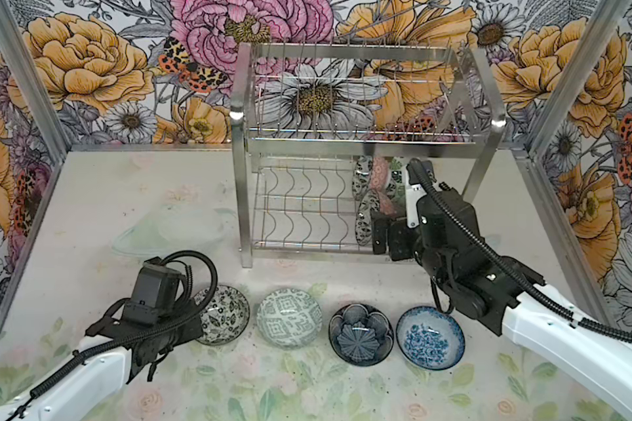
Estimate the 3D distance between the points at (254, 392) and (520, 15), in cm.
89.7
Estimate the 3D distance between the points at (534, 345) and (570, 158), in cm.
77.3
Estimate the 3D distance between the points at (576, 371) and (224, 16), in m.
0.84
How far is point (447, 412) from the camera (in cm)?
84.6
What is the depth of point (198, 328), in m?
0.80
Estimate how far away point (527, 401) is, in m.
0.85
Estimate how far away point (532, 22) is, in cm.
102.7
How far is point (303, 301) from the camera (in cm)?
92.3
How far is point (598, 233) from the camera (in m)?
1.06
